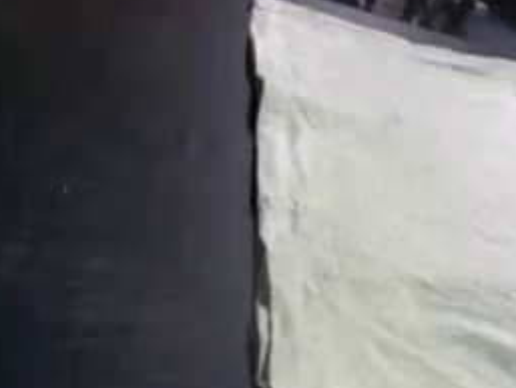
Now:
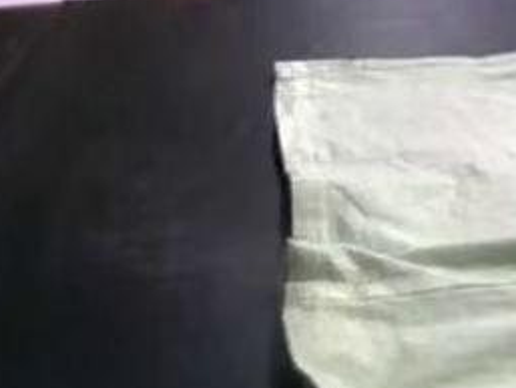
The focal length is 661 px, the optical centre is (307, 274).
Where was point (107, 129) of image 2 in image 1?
[35, 89]
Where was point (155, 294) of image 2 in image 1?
[53, 335]
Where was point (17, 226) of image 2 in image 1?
out of view
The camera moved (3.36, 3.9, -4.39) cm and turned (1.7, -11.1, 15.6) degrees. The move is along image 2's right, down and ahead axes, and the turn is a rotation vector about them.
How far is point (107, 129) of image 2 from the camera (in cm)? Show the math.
Match in image 1: (35, 89)
Lens distortion: small
Without the rotation = (35, 89) rotated by (-1.7, 11.1, -15.6) degrees = (142, 178)
Disparity in y = 178 − 129 = 49 px
Pixels from centre = 178 − 274 = -96 px
Depth = (focal length × move down − pixels from centre × move ahead) / disparity = (661 × 3.9 − (-96) × (-4.39)) / 49 = (2577.9 − 421.44) / 49 = 2156.46 / 49 = 44.0 cm
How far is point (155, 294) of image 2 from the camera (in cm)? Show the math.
Match in image 1: (53, 335)
Lens distortion: small
Without the rotation = (53, 335) rotated by (-1.7, 11.1, -15.6) degrees = (216, 397)
Disparity in y = 397 − 294 = 103 px
Pixels from centre = 397 − 274 = 123 px
Depth = (focal length × move down − pixels from centre × move ahead) / disparity = (661 × 3.9 − 123 × (-4.39)) / 103 = (2577.9 − (-539.97)) / 103 = 3117.87 / 103 = 30.3 cm
